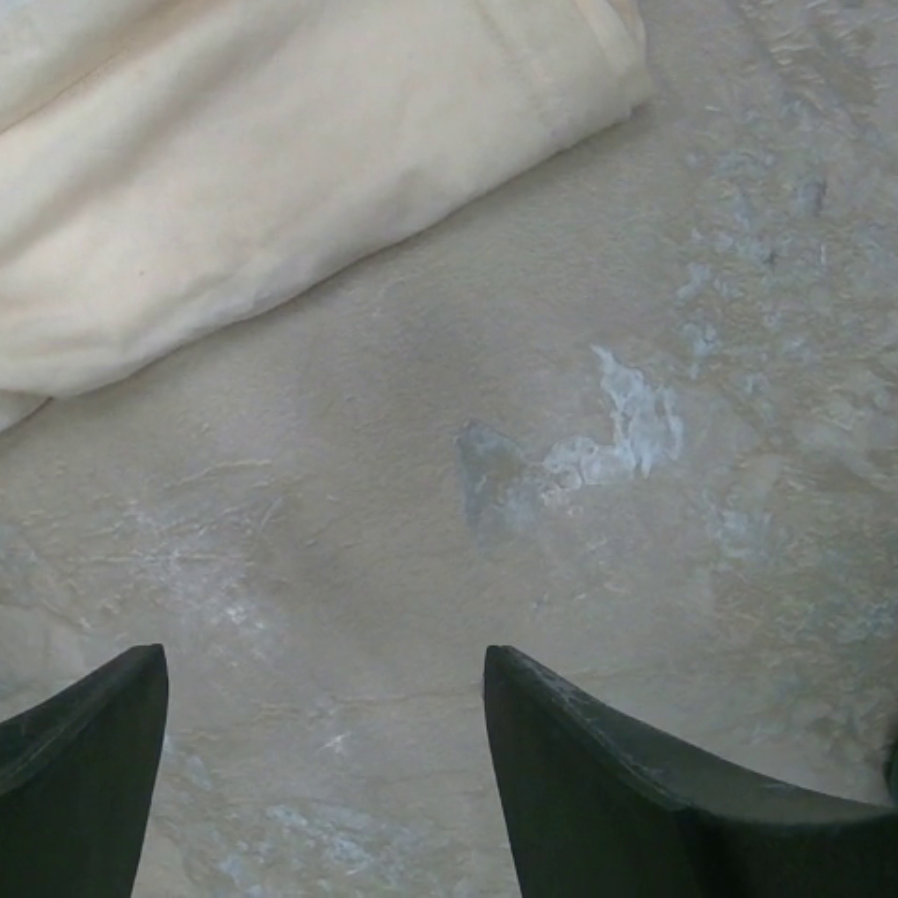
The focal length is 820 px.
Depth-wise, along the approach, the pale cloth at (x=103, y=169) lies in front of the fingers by 0.099 metres.
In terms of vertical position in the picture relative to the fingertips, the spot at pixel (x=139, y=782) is further down.
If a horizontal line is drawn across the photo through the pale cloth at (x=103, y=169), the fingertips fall below it.
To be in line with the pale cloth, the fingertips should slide 0.050 metres left.
